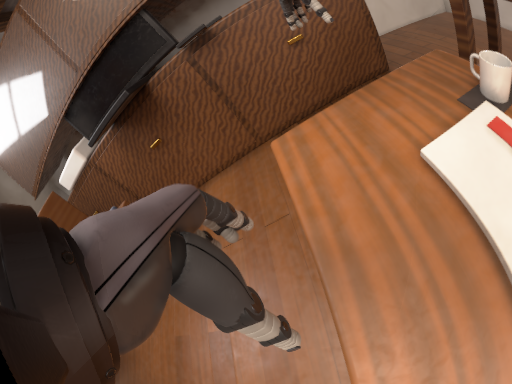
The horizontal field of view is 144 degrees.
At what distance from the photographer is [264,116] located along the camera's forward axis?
49.80 inches

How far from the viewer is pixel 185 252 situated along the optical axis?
72 millimetres

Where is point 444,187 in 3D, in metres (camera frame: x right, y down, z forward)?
(0.307, -0.007, 0.232)

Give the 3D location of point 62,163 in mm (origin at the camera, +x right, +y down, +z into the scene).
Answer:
(-2625, -387, 1866)

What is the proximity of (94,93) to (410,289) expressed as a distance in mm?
1677

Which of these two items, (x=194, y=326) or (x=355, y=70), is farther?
(x=355, y=70)

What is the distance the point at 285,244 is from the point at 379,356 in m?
0.708

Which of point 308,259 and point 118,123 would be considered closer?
point 308,259

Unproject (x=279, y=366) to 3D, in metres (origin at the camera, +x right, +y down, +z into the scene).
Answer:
(0.087, 0.647, 0.560)

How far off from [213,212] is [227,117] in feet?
3.950

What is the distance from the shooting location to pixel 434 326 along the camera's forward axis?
5.81 inches

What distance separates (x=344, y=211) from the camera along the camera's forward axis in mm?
331

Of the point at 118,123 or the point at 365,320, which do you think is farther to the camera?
the point at 118,123

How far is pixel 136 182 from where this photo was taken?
1.447 meters

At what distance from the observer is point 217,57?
0.958 meters

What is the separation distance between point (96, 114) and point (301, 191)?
1.462 m

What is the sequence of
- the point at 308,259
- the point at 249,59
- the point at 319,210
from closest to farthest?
the point at 319,210 → the point at 308,259 → the point at 249,59

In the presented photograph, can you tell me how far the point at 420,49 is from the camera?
1.005 metres

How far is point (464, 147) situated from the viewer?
0.698 ft

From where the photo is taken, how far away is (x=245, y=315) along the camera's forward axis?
0.267ft

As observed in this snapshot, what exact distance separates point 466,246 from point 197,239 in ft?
1.108

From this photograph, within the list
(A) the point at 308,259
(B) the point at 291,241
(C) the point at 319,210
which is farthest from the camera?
(B) the point at 291,241

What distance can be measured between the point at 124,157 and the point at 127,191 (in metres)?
0.355
